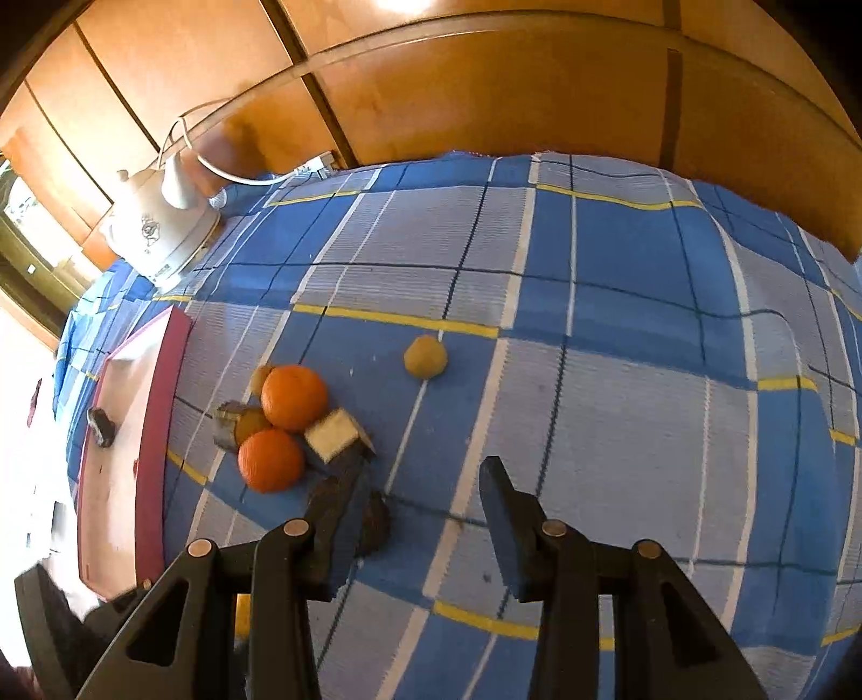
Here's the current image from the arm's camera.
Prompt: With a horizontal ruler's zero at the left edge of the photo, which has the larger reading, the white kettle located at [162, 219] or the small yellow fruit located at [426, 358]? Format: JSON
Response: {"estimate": "the small yellow fruit"}

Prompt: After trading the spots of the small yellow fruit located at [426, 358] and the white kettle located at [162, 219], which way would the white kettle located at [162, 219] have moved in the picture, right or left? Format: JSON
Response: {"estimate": "right"}

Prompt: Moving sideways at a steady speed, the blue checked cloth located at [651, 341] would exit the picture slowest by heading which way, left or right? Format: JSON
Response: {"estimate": "left"}

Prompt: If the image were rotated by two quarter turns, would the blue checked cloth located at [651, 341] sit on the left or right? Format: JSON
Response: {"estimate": "left"}

